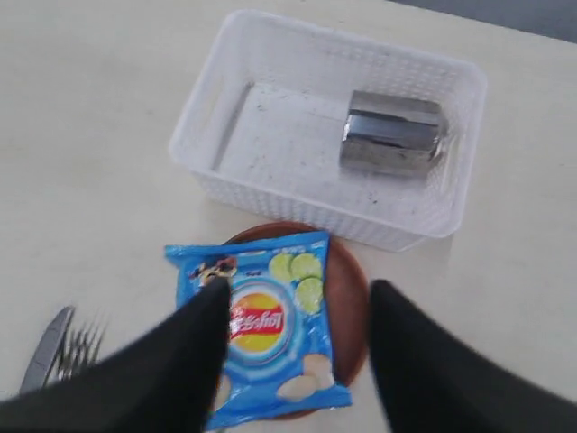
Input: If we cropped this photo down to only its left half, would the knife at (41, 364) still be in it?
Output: yes
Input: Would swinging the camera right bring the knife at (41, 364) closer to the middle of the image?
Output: no
